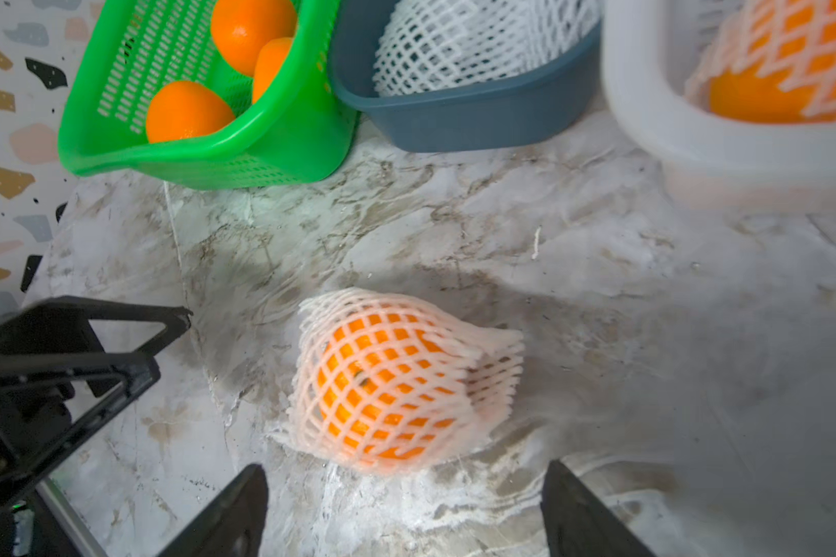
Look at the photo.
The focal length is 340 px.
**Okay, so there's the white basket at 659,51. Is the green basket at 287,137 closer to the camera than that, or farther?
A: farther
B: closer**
A

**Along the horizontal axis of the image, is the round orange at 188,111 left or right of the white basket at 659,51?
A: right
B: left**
B

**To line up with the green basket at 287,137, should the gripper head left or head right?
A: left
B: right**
A

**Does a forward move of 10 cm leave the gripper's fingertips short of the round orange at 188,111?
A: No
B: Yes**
B

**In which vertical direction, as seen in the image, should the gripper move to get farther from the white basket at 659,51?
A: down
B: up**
A

